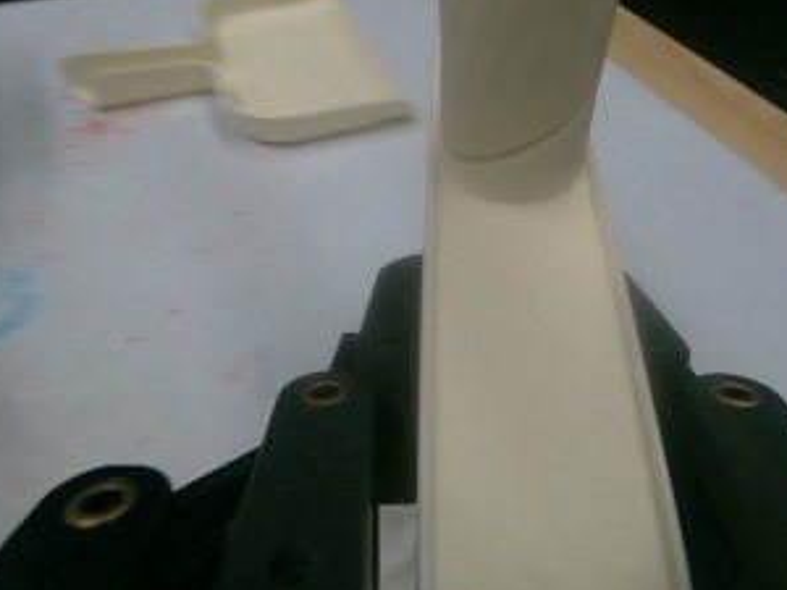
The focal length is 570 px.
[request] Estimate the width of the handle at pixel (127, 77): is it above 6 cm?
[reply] No
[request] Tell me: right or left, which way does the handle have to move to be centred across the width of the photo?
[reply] right
